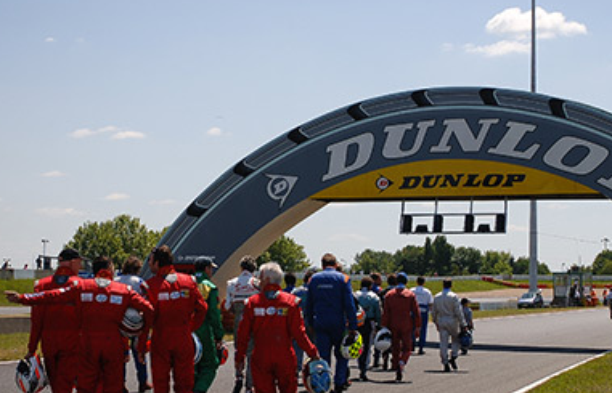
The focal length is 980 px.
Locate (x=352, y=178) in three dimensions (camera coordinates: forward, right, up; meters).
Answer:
(29.34, 1.40, 0.53)

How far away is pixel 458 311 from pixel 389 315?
2107 millimetres

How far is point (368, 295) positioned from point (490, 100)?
11.4 metres

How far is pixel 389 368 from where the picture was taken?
64.1 ft

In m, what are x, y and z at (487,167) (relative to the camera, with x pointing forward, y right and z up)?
(28.40, 5.30, 0.84)

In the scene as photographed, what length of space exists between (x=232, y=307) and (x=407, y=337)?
4.26m

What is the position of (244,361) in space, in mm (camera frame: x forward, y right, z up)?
(13383, -824, -2244)

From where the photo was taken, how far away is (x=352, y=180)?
29.5m

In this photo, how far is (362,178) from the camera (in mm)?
29433

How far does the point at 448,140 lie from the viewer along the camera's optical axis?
27949mm

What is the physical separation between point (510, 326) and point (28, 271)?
41.5 m

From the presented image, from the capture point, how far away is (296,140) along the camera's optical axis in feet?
98.3

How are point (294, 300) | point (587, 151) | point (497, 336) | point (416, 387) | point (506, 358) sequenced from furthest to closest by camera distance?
1. point (497, 336)
2. point (587, 151)
3. point (506, 358)
4. point (416, 387)
5. point (294, 300)

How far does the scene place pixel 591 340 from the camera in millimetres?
28542

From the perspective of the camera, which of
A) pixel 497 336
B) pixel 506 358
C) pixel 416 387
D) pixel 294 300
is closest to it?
pixel 294 300

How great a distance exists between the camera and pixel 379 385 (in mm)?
15843

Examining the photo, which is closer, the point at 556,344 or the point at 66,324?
the point at 66,324

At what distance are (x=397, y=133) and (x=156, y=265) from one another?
63.4ft

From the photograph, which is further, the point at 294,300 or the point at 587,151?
the point at 587,151

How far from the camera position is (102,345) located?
919 centimetres

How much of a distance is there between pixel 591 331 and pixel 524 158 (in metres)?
10.5

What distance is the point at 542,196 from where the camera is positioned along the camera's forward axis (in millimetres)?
27811

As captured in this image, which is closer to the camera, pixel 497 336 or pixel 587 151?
pixel 587 151
